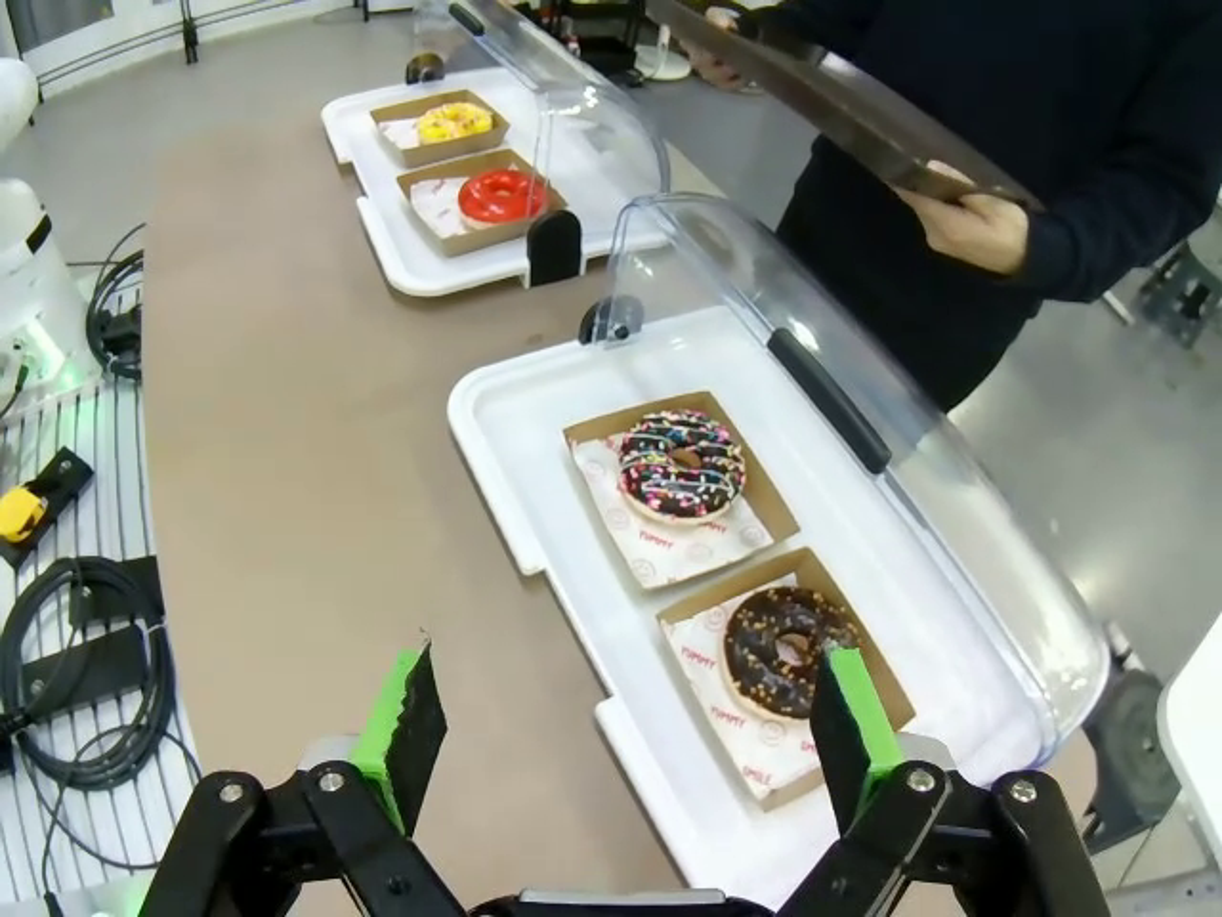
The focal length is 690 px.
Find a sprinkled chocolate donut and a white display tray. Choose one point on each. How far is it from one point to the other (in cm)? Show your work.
Sprinkled chocolate donut: at (680, 459), depth ≈ 50.0 cm
White display tray: at (510, 409), depth ≈ 53.8 cm
Offset across the image ≈ 13.6 cm
Depth offset = 53.8 - 50.0 = 3.8 cm
Distance = √(offset across the image² + depth offset²) = √(13.6² + 3.8²) = 14.1 cm
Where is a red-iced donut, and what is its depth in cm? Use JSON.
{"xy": [493, 199], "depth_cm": 66.3}
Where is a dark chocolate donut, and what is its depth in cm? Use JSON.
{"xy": [795, 616], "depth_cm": 44.1}
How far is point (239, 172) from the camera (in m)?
0.720
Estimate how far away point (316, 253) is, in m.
0.640
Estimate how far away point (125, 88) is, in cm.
250.5
